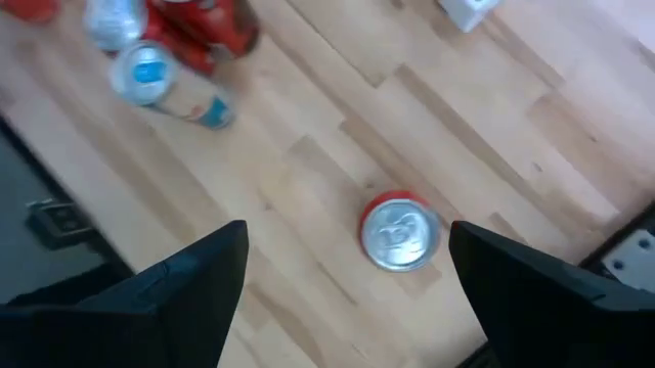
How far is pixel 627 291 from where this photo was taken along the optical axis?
63 millimetres

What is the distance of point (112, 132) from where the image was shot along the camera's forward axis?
0.412m

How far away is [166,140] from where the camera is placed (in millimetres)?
403

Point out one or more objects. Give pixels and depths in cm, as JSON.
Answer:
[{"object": "upright red can", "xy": [401, 232], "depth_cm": 24.6}]

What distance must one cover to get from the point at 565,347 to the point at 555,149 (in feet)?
1.132

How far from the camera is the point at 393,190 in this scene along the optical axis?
0.366 m

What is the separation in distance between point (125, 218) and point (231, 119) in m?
0.184

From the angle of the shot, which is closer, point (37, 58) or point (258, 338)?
point (258, 338)

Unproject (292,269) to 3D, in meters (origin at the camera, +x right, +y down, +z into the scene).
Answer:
(-0.039, 0.100, 0.383)

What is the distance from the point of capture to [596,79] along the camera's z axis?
1.107 ft

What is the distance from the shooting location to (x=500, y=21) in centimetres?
34.9

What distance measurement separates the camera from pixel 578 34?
1.113ft

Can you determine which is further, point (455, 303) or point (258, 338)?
point (258, 338)

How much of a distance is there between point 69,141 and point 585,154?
0.600m

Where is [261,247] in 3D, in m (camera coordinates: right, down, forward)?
(-0.075, 0.076, 0.387)

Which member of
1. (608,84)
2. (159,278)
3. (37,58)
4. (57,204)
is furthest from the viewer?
(37,58)

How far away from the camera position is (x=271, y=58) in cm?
38.4

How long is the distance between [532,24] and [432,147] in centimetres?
16.4
